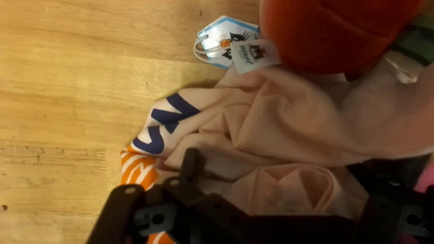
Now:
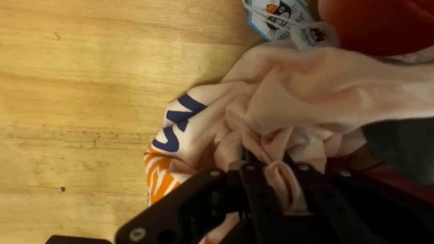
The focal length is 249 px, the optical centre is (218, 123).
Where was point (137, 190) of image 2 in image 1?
[86, 209]
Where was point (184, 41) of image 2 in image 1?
[130, 56]
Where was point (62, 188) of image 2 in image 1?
[4, 206]
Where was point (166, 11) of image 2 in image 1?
[111, 25]
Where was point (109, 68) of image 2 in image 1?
[52, 80]
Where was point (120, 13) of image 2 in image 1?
[62, 25]
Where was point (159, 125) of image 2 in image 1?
[107, 141]
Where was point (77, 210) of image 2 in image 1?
[20, 230]
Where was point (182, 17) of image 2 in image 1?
[128, 31]
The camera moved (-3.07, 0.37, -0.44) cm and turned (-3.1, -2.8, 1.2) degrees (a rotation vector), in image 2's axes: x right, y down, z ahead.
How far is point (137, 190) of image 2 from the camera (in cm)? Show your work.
Match in image 1: (86, 209)
Lens distortion: small
Corrected for the turn = (86, 209) rotated by (3.1, 2.8, -1.2) degrees = (105, 195)
Shift in x = 105 − 137 = -32 px
Pixels from centre = 105 − 218 = -113 px
Depth = (focal length × move right − pixels from centre × move ahead) ÷ shift = (249 × (-3.07) − (-113) × (-0.44)) ÷ (-32) = (-764.43 − 49.72) ÷ (-32) = -814.15 ÷ (-32) = 25.4 cm
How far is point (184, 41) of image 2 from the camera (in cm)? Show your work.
Match in image 1: (130, 56)
Lens distortion: small
Corrected for the turn = (130, 56) rotated by (3.1, 2.8, -1.2) degrees = (141, 44)
Shift in x = 141 − 184 = -43 px
Pixels from centre = 141 − 218 = -77 px
Depth = (focal length × move right − pixels from centre × move ahead) ÷ shift = (249 × (-3.07) − (-77) × (-0.44)) ÷ (-43) = (-764.43 − 33.88) ÷ (-43) = -798.31 ÷ (-43) = 18.6 cm
